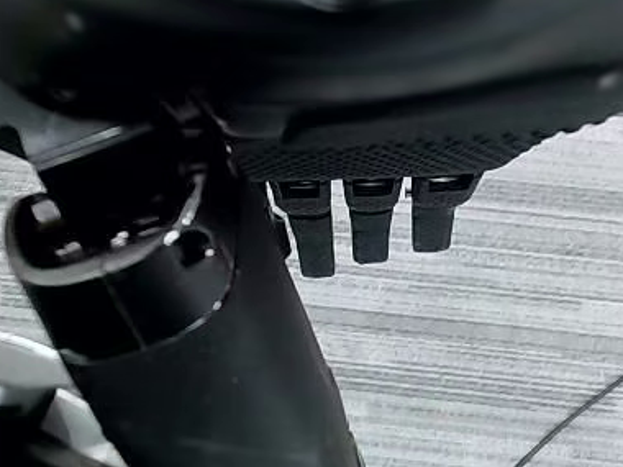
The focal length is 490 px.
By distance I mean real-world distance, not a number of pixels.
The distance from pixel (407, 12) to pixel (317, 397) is 67 mm.
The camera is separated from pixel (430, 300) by 619 mm.
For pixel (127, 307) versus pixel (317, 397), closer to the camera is pixel (127, 307).
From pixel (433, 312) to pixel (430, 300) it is 15 mm.
